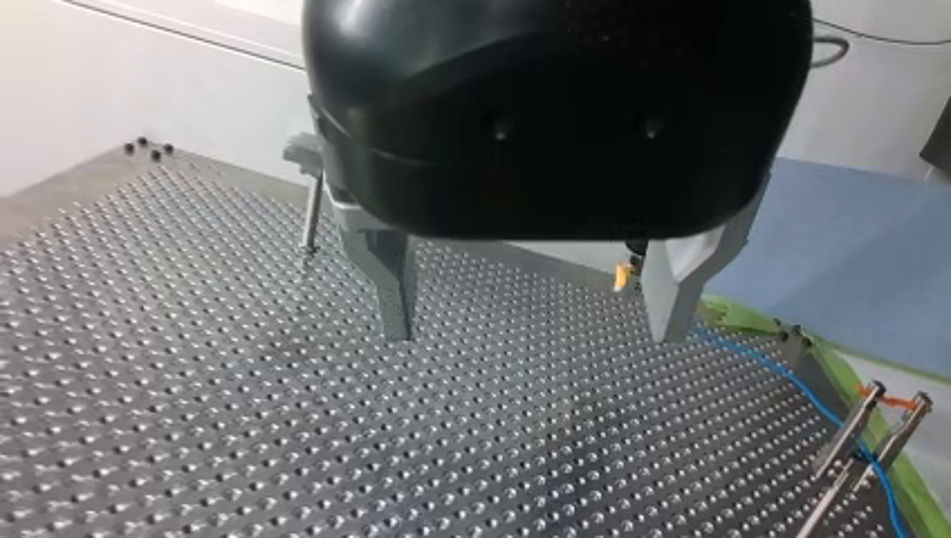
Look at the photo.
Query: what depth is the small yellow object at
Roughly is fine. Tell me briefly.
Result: It's roughly 61 cm from the lens.
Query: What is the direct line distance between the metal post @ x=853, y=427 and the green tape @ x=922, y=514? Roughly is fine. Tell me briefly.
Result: ~28 cm
